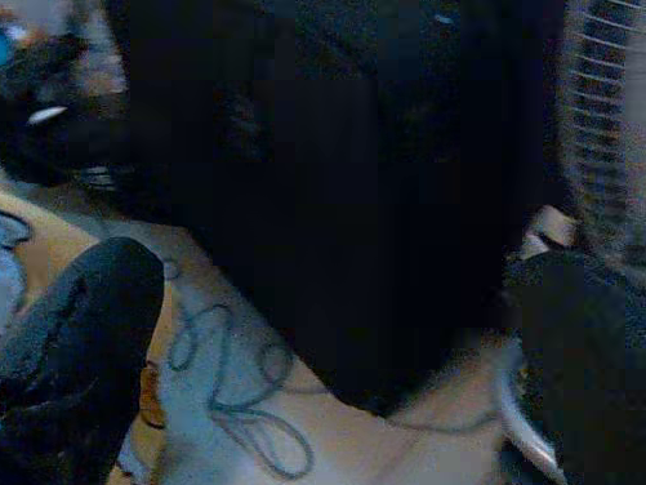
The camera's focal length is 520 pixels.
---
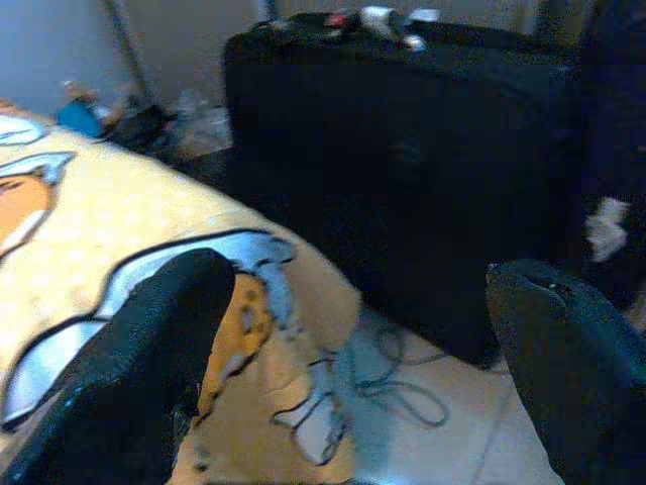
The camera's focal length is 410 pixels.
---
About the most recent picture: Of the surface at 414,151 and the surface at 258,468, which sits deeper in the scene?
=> surface at 414,151
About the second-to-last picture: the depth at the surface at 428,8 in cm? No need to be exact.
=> 53
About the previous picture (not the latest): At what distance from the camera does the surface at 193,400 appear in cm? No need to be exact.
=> 91
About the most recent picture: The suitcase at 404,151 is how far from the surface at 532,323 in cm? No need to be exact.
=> 63
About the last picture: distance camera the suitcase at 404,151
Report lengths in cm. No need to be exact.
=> 68
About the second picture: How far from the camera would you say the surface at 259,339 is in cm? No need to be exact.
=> 44
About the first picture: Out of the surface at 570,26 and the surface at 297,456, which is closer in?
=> surface at 570,26
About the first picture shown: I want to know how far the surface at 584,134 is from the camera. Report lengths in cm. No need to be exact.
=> 35
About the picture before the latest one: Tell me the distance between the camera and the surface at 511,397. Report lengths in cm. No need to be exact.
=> 44
